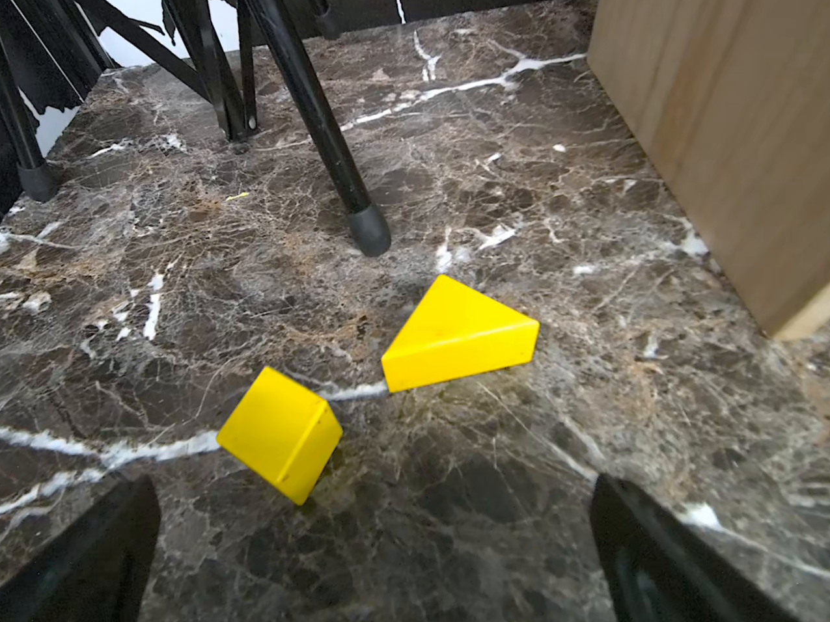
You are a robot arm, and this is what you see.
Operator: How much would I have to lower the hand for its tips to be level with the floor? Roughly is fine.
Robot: around 6 centimetres
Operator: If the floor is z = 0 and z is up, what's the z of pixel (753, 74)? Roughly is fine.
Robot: around 7 centimetres
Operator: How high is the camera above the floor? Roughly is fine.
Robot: around 17 centimetres
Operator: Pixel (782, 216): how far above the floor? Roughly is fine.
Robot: around 4 centimetres
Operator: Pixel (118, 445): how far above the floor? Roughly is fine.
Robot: around 0 centimetres
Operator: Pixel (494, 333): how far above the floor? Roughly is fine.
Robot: around 3 centimetres
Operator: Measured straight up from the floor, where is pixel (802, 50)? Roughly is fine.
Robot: around 8 centimetres
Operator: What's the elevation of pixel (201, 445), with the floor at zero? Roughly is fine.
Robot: around 0 centimetres
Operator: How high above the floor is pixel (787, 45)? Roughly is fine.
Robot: around 8 centimetres
